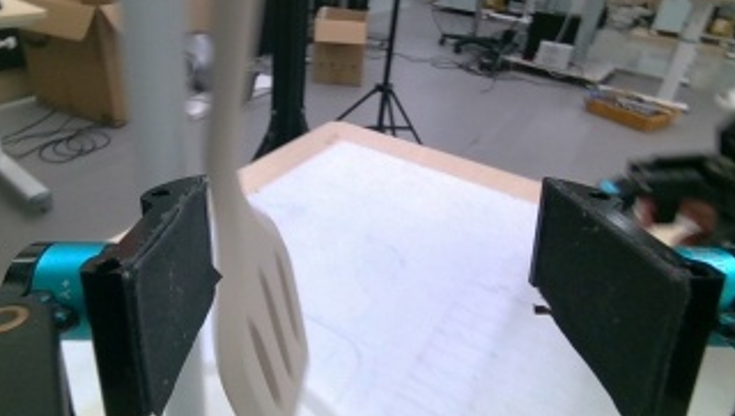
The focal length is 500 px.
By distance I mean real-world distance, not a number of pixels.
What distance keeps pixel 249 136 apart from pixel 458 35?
2.338m

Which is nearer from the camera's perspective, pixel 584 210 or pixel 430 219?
pixel 584 210

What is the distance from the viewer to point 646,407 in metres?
0.077

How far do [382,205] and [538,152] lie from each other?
190.9cm

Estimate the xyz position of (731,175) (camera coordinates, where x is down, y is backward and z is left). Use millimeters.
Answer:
(-24, -382, -262)

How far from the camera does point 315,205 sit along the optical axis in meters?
0.570

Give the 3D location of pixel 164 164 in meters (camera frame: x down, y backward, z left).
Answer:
(-0.014, -0.154, 0.065)

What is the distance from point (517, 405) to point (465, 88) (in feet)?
9.260

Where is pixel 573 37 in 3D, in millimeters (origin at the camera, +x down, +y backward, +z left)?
(-1113, -3321, -1333)

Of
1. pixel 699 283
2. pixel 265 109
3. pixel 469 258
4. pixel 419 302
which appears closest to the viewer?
pixel 699 283

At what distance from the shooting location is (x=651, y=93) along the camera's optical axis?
3343 millimetres

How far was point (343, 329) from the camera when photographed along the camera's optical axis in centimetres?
41.6

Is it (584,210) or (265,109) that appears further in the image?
(265,109)

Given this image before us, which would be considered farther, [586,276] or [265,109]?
[265,109]

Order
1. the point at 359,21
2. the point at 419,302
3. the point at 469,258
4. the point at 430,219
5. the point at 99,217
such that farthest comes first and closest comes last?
1. the point at 359,21
2. the point at 99,217
3. the point at 430,219
4. the point at 469,258
5. the point at 419,302

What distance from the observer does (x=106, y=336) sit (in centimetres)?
6.8

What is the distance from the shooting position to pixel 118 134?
2016 millimetres

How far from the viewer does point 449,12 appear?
4855 millimetres

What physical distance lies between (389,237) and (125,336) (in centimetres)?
47.1

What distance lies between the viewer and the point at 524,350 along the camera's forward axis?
0.424 m

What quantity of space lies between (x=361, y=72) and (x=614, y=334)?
2829 mm

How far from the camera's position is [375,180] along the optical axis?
64.1 cm

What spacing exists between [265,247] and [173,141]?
0.192 feet
